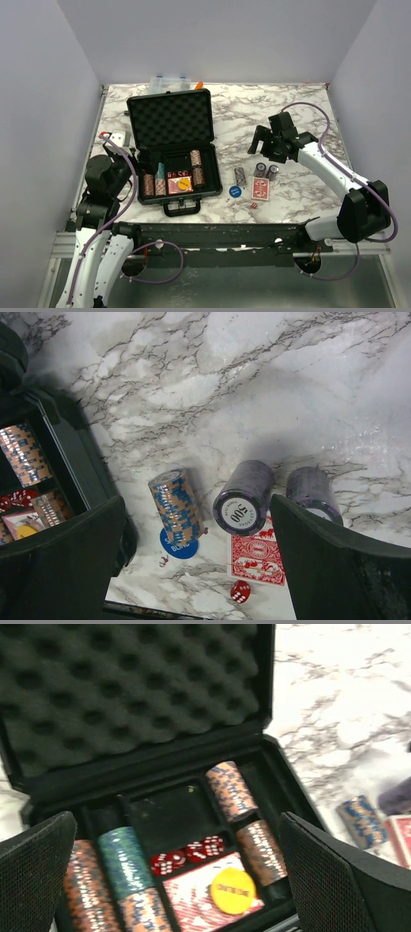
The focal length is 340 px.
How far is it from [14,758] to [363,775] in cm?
48.2

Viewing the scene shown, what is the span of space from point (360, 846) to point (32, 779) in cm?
41.7

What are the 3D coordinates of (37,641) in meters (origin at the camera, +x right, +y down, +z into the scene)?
(-0.155, -0.126, 0.304)

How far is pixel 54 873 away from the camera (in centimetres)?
12.3

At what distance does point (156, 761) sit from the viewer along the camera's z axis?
0.394 meters

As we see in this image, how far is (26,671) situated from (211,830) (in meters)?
0.260

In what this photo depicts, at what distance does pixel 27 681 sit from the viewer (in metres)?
0.313

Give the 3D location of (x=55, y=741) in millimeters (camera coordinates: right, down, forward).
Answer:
(-157, -38, 349)

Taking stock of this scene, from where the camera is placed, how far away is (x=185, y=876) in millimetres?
365

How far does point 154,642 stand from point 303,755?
28.4 cm

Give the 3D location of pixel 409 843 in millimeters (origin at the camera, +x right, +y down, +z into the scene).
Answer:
(282, 90, 478)

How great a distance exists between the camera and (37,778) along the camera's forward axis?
0.339 metres

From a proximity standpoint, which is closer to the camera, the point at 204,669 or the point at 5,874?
the point at 5,874

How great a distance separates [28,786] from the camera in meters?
0.333

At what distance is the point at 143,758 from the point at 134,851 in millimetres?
106

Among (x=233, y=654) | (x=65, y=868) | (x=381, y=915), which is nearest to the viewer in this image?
(x=381, y=915)

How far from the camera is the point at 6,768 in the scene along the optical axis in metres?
0.323

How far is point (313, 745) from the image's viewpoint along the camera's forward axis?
1.767 ft

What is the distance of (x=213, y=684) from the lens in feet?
1.355

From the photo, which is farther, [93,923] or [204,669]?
[204,669]

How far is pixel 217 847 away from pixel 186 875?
4.9cm

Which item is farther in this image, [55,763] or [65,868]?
[55,763]

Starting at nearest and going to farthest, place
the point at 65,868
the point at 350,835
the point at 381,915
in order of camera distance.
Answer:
the point at 381,915, the point at 65,868, the point at 350,835
